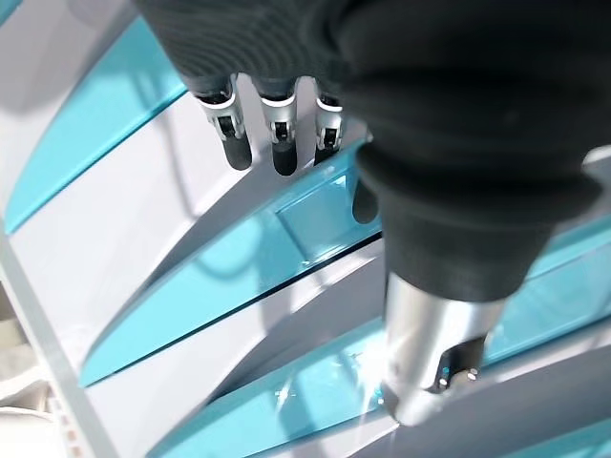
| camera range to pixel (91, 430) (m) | 0.15 |
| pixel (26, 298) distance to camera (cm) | 15 |
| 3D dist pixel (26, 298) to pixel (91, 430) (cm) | 8 |
